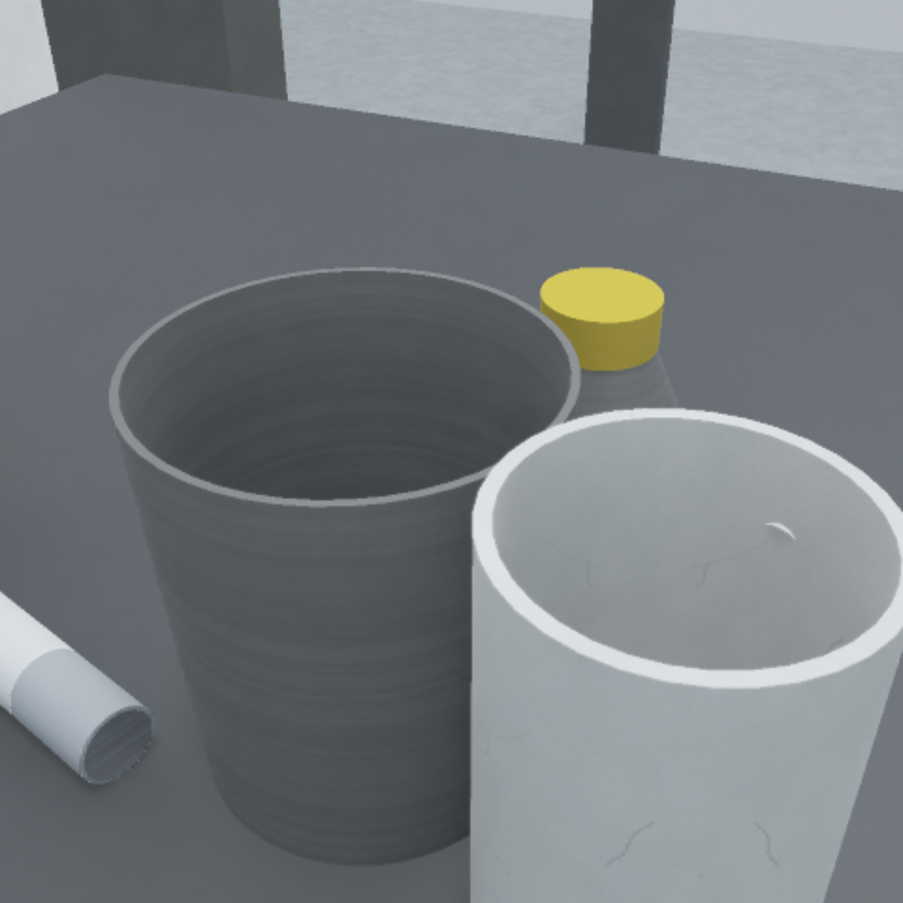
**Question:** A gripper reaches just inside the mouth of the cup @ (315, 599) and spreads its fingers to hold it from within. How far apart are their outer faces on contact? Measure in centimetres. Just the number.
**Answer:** 9.0

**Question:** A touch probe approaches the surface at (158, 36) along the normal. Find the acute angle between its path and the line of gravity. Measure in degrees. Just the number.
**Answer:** 90

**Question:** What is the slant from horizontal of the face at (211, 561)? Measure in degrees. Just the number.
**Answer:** 87

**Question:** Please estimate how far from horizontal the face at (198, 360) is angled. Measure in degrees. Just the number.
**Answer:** 87

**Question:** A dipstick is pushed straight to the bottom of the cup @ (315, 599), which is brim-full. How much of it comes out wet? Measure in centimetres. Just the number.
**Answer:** 9.7

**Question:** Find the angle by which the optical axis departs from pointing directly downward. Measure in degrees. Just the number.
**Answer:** 56

